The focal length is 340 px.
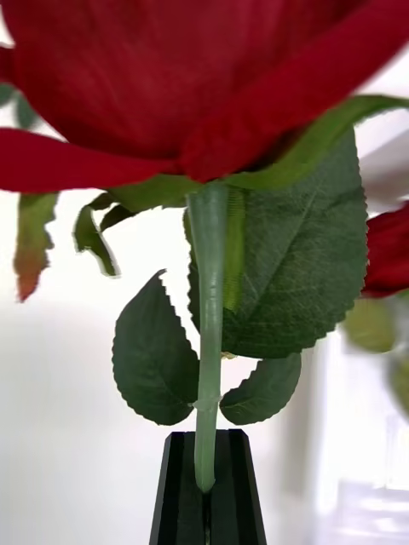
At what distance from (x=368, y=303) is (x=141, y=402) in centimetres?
25.3

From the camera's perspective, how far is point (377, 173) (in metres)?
0.286

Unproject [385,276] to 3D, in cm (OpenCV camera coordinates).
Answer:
(14.3, 0.2, 25.7)

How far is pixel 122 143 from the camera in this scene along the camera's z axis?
3.09 inches

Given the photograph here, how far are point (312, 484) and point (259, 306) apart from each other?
315 mm

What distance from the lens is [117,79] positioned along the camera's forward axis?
0.241 ft

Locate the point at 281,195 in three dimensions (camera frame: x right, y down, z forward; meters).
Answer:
(0.018, -0.018, 0.076)

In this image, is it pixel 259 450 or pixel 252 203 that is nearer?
pixel 252 203

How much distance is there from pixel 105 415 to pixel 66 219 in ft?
0.660

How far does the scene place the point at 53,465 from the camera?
325 mm

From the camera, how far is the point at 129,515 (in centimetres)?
31.8

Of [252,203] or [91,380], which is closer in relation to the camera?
[252,203]

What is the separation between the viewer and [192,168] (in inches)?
2.87

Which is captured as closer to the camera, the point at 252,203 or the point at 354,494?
the point at 252,203

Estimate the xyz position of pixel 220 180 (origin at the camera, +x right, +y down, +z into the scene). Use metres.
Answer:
(0.004, -0.021, 0.075)

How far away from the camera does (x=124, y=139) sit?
7.8 cm

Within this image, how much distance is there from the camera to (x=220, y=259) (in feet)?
0.253

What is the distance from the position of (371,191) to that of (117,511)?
38.6 centimetres

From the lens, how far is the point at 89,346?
0.332 m

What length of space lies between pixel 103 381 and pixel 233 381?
0.420 ft

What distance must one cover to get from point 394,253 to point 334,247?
20.7cm
